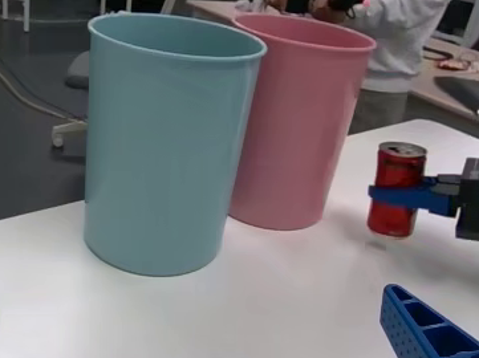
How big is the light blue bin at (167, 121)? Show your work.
Real size: about 23.8 cm
Edge pixels: (169, 274), (179, 17)
Apparent size = sqrt((179 - 169)^2 + (274 - 17)^2) = 257 px
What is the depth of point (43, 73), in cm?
331.1
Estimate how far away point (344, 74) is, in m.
0.479
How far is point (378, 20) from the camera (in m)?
1.098
